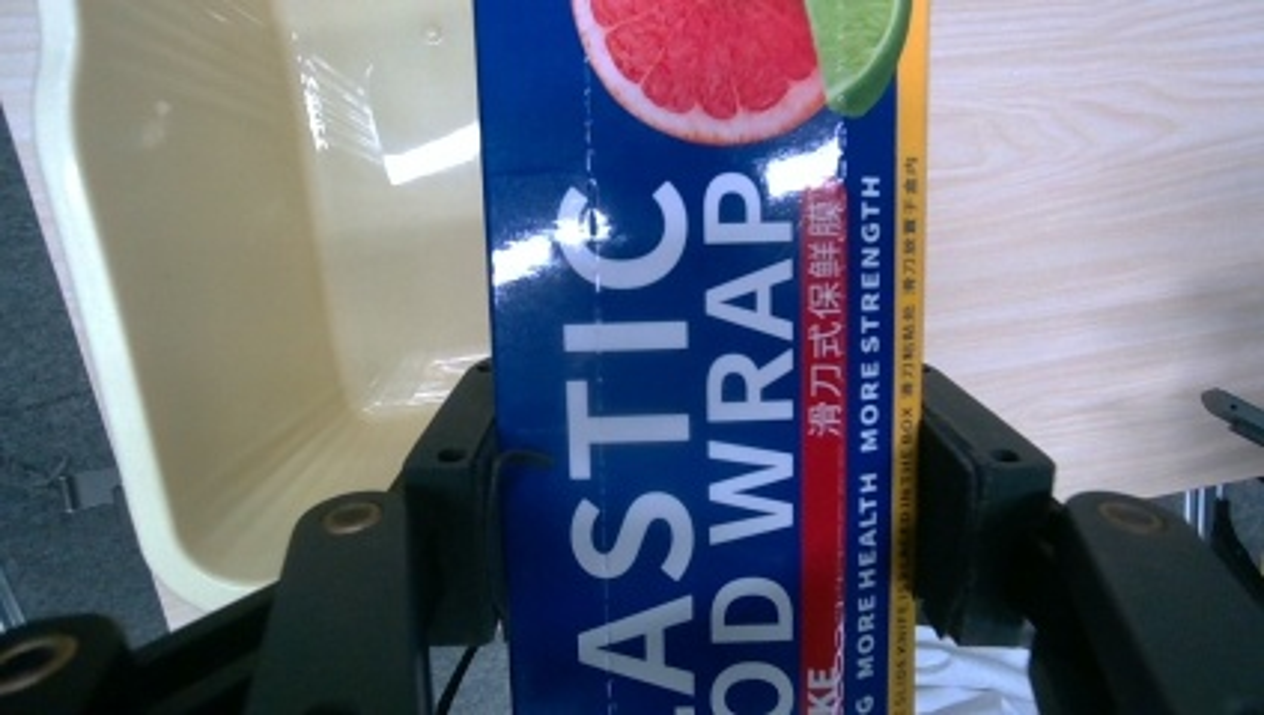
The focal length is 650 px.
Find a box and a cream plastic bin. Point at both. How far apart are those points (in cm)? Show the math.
Box: at (705, 147), depth ≈ 7.6 cm
Cream plastic bin: at (257, 126), depth ≈ 27.3 cm
Offset across the image ≈ 18.4 cm
Depth offset = 27.3 - 7.6 = 19.7 cm
Distance = sqrt(offset across the image^2 + depth offset^2) = sqrt(18.4^2 + 19.7^2) = 27.0 cm
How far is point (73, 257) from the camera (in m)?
0.170
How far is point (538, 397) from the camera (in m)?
0.079
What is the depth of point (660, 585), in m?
0.082
